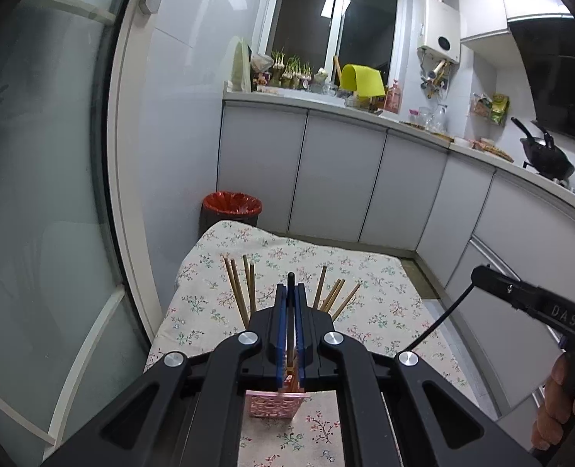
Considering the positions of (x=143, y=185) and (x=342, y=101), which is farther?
(x=342, y=101)

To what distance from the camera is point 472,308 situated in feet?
2.505

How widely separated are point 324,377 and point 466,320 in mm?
1109

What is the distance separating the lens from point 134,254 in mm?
301

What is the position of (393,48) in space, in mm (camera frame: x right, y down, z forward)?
(816, -1430, 1283)

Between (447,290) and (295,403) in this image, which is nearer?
(295,403)

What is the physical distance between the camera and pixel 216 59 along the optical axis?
0.726 metres

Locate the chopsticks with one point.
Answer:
(252, 289)

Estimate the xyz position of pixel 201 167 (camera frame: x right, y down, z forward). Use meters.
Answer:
(-0.347, -0.266, 0.892)

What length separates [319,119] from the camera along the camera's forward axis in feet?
3.273

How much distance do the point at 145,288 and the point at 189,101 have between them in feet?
1.949

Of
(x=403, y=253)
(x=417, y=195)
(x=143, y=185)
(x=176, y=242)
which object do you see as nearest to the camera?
(x=143, y=185)

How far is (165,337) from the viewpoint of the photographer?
352 millimetres

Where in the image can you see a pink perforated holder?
[274,405]

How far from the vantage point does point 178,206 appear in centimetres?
73.1

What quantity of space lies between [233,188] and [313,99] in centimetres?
86.4

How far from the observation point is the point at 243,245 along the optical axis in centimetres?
63.4

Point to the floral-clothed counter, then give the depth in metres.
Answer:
(392, 310), 0.515 metres

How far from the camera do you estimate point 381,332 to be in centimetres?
45.1

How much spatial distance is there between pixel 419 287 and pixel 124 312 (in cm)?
128.6
